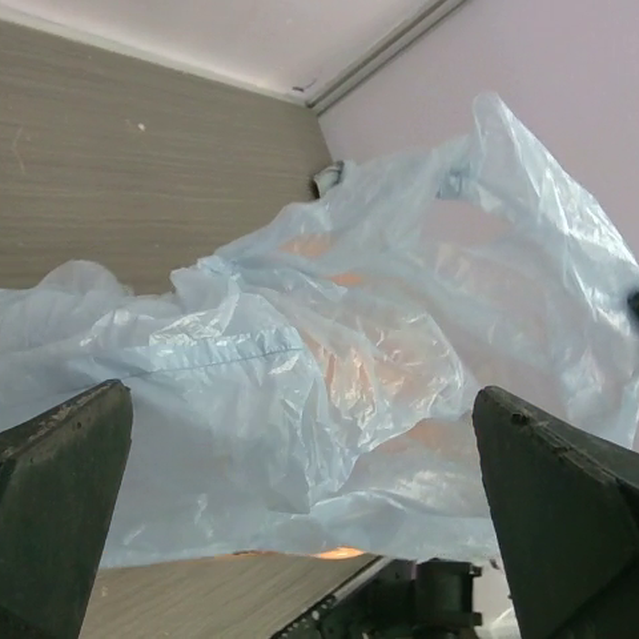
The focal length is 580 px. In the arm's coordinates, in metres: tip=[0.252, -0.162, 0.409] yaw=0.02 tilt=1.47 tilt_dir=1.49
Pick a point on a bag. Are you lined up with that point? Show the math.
Bag: pixel (336, 475)
Spot straight below the gripper: (194, 438)
Gap right in the picture ≈ 0.053 m
Gap up in the picture ≈ -0.002 m
Picture right, in the arm's axes = (cos(yaw), sin(yaw)) = (cos(0.02), sin(0.02)) = (1.000, 0.020)
Picture up, in the arm's axes = (-sin(yaw), cos(yaw)) = (-0.020, 1.000)
Move = gap right * picture right + gap up * picture up = 0.053 * (1.000, 0.020) + (-0.002) * (-0.020, 1.000) = (0.053, -0.001) m
New position = tip + move = (0.252, -0.162) + (0.053, -0.001) = (0.305, -0.163) m
Length of the move = sqrt(0.053^2 + (-0.001)^2) = 0.053 m
Lined up (within 0.02 m)? 0.053 >= 0.02, so no
